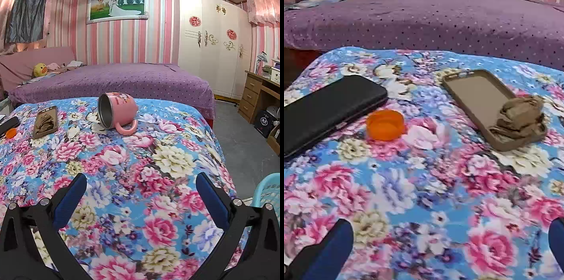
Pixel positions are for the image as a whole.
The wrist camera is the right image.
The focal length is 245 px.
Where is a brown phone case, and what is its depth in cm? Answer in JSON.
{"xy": [481, 98], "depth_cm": 30.5}
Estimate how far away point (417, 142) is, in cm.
24.1
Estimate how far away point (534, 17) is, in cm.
102.8
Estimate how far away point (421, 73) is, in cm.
34.3
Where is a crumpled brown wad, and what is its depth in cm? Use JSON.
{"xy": [519, 116], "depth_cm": 22.8}
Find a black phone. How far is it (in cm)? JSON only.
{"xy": [324, 120], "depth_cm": 23.6}
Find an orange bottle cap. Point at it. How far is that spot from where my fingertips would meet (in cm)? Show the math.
Where the fingertips would meet: at (449, 212), depth ≈ 13.1 cm
Orange bottle cap: at (385, 124), depth ≈ 24.5 cm
Forward = object depth − fingertip depth = 24.5 − 13.1 = 11.4 cm
Right of the fingertips ≈ -6.5 cm
Down from the fingertips ≈ -5.9 cm
Distance = √(forward² + right² + down²) = √(11.4² + (-6.5)² + (-5.9)²) = 14.4 cm
